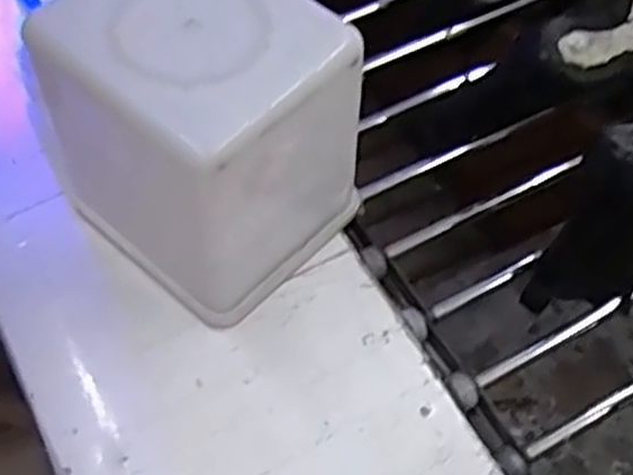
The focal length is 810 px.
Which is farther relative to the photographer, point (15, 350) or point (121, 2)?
point (15, 350)

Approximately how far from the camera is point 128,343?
509 millimetres

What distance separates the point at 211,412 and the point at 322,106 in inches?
7.60

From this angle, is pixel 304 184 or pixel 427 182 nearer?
pixel 304 184

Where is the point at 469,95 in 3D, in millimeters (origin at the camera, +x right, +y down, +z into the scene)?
(125, -115, 669)

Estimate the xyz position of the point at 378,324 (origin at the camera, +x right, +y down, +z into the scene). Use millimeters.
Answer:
(40, 56, 517)

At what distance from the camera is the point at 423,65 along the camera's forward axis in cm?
73.0

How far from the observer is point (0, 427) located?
1223 mm

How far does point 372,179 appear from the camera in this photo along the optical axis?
2.048ft

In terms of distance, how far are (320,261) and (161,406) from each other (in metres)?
0.144

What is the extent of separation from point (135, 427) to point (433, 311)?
221 millimetres

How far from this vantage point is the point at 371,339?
51.2cm

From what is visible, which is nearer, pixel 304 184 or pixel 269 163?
pixel 269 163

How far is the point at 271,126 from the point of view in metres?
0.421

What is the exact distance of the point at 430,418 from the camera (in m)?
0.486

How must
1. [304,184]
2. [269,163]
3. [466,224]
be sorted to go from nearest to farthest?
1. [269,163]
2. [304,184]
3. [466,224]

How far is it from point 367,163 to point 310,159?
15.9 centimetres

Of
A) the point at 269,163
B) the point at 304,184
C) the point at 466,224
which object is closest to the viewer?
the point at 269,163

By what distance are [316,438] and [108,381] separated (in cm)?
13.5

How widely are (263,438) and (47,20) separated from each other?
10.43 inches

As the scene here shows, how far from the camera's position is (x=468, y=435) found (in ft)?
1.585

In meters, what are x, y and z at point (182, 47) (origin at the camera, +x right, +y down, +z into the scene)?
(-0.070, -0.098, 0.428)

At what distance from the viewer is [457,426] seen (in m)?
0.484
